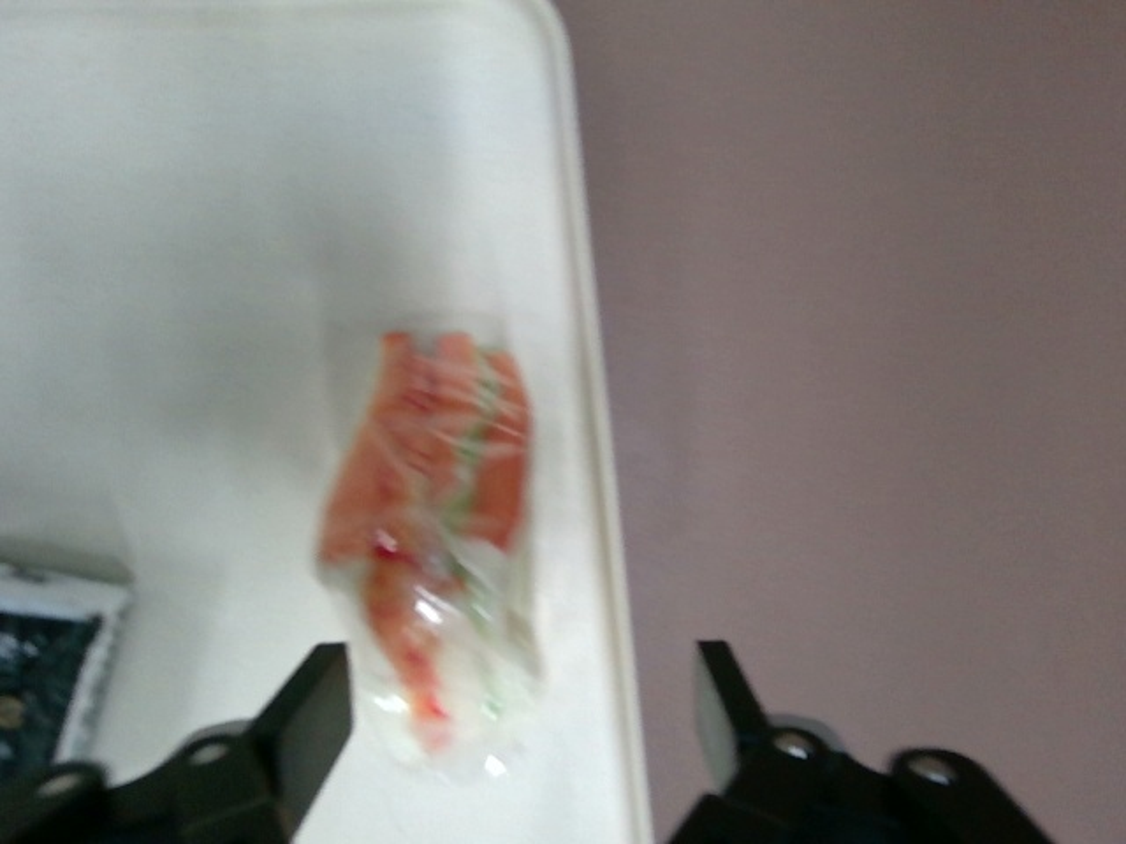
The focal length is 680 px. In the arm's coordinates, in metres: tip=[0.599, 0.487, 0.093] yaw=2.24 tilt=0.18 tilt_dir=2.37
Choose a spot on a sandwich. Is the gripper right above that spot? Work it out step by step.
Sandwich: at (431, 528)
Spot straight below the gripper: (505, 566)
Offset right in the image ~ -0.023 m
Offset up in the image ~ 0.017 m
Image right, in the arm's axes = (cos(yaw), sin(yaw)) = (cos(2.24), sin(2.24)) = (-0.620, 0.784)
Image up, in the arm's axes = (-sin(yaw), cos(yaw)) = (-0.784, -0.620)
Move = offset right * image right + offset up * image up = -0.023 * (-0.620, 0.784) + 0.017 * (-0.784, -0.620) = (0.001, -0.029) m
New position = tip + move = (0.599, 0.487) + (0.001, -0.029) = (0.600, 0.458) m
Distance to move = sqrt(0.001**2 + (-0.029)**2) = 0.029 m
Lined up (within 0.02 m)? 0.029 >= 0.02, so no
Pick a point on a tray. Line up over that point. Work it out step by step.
Tray: at (212, 264)
Spot straight below the gripper: (505, 566)
Offset right in the image ~ -0.092 m
Offset up in the image ~ 0.102 m
Image right, in the arm's axes = (cos(yaw), sin(yaw)) = (cos(2.24), sin(2.24)) = (-0.620, 0.784)
Image up, in the arm's axes = (-sin(yaw), cos(yaw)) = (-0.784, -0.620)
Move = offset right * image right + offset up * image up = -0.092 * (-0.620, 0.784) + 0.102 * (-0.784, -0.620) = (-0.023, -0.135) m
New position = tip + move = (0.599, 0.487) + (-0.023, -0.135) = (0.576, 0.352) m
Distance to move = sqrt((-0.023)**2 + (-0.135)**2) = 0.137 m
Lined up before moving (within 0.02 m)? 0.137 >= 0.02, so no
